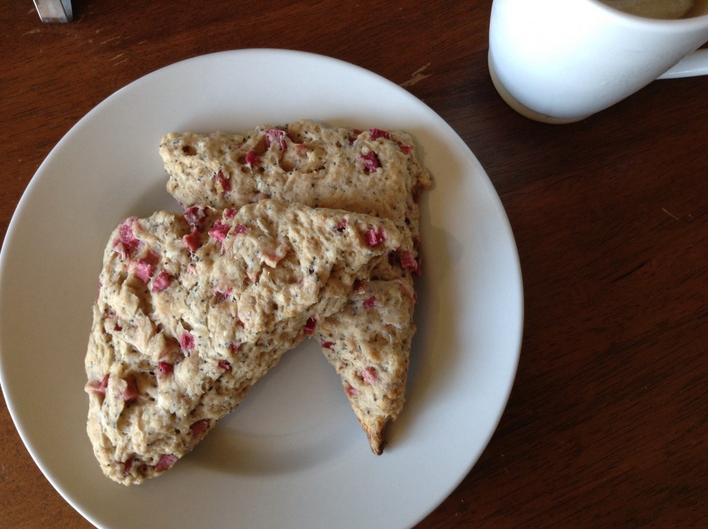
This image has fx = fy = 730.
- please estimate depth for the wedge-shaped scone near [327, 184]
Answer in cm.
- The wedge-shaped scone near [327, 184] sits about 27.7cm away.
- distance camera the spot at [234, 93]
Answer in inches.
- Approximately 11.8in.
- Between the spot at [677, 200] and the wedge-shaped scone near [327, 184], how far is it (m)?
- Looks like 0.162m.
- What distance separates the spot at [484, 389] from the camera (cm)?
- I'd estimate 28.4cm.
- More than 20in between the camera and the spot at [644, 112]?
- No
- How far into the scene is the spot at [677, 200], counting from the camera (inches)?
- 12.8in, roughly.
